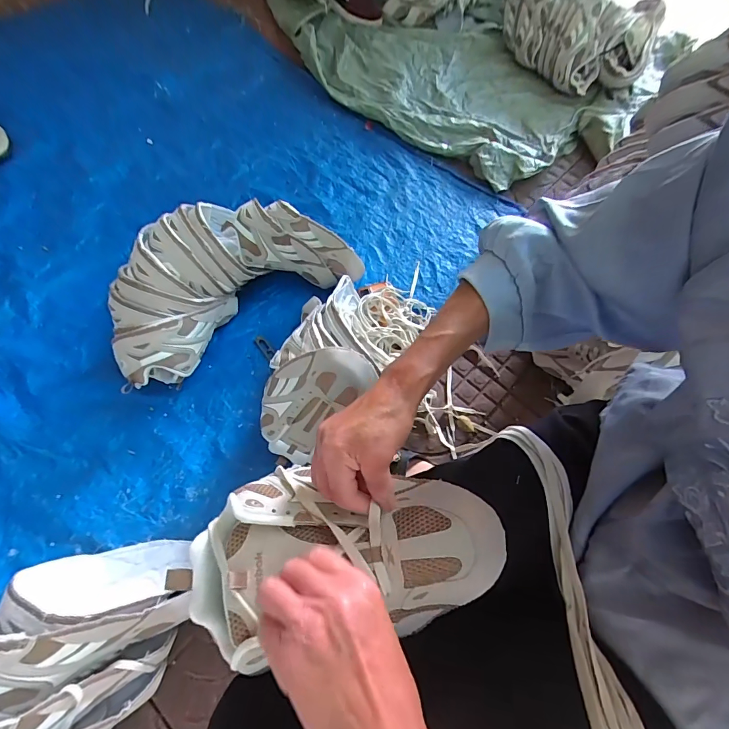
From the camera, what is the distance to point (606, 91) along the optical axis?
3.924 feet

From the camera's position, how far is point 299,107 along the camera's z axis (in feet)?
3.610

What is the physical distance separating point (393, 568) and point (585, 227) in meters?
0.294

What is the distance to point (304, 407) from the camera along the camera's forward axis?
58.6 cm

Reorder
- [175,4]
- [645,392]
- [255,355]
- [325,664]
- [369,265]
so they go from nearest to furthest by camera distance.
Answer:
[325,664], [645,392], [255,355], [369,265], [175,4]

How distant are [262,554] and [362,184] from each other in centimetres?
93.2

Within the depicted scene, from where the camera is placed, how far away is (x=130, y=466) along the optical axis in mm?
673

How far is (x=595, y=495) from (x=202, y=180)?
1057mm

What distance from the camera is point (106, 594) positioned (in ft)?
1.883

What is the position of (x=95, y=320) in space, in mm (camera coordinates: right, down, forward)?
(-541, -89, 788)

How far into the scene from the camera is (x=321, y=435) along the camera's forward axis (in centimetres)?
29.4

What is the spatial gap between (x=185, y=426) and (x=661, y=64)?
1.755m

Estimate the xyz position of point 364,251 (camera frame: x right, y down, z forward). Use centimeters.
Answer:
(0.1, -26.4, 91.6)

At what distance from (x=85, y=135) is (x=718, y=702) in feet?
4.824

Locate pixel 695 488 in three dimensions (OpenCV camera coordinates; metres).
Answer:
(0.211, 0.079, 0.250)

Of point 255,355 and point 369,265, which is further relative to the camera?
point 369,265

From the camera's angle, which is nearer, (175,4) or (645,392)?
(645,392)

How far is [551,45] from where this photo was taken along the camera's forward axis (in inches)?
46.18

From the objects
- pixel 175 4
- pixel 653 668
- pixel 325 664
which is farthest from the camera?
pixel 175 4

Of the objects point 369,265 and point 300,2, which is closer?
point 369,265

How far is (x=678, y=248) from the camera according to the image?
0.248m

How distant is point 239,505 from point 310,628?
0.123 metres

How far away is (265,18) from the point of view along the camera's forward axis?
49.67 inches
